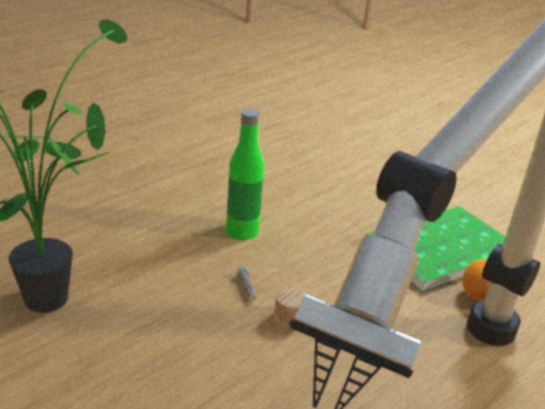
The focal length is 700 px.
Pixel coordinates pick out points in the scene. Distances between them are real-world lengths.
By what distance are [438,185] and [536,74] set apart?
0.18 meters

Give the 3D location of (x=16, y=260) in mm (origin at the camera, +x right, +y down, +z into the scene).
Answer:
(-374, 81, 1005)

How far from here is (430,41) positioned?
89.45 inches

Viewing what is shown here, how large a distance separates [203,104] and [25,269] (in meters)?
0.83

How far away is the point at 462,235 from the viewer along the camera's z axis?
4.186ft

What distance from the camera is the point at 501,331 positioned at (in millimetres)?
1043

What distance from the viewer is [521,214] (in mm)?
964

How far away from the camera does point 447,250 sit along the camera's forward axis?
122.9cm

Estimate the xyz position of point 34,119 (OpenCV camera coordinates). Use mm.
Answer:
(-543, -194, 1591)

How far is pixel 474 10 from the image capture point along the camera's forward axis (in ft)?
8.53

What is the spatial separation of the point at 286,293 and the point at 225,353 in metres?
0.13

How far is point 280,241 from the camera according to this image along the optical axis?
1.25 m

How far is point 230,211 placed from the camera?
1.22 m

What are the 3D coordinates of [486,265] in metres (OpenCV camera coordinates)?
(0.304, 0.088, 1.022)

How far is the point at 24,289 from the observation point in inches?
39.71
